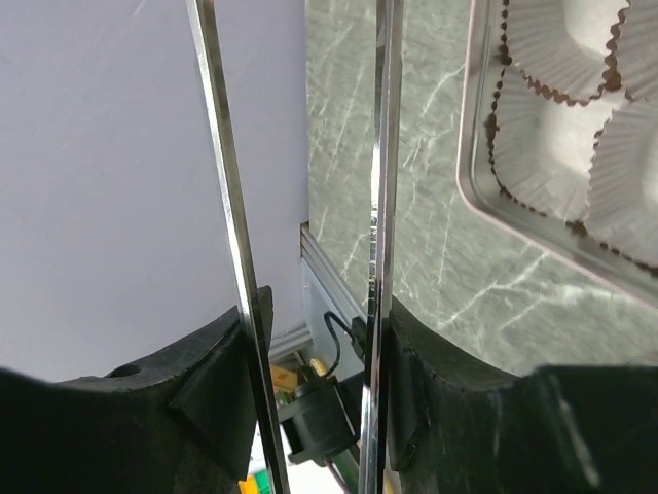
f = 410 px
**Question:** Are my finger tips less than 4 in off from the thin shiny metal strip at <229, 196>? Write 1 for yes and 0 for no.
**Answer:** 1

